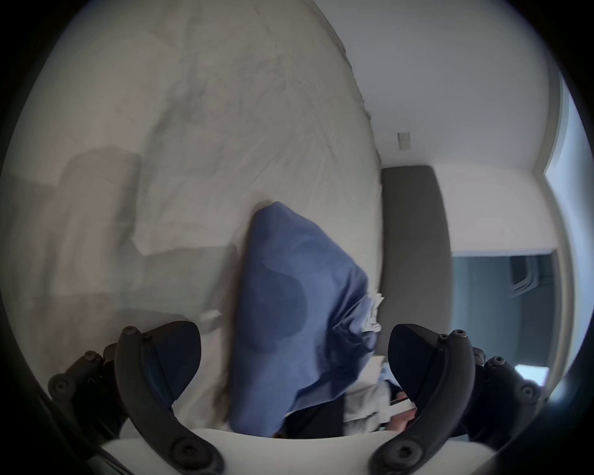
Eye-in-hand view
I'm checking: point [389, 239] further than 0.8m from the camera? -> Yes.
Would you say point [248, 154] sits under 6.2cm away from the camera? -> No.
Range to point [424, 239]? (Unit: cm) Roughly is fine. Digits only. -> 97
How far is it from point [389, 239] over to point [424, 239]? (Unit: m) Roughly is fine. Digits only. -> 0.25
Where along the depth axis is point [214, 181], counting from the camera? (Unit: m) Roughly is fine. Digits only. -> 0.11
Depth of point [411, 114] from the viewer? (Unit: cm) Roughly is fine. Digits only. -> 90
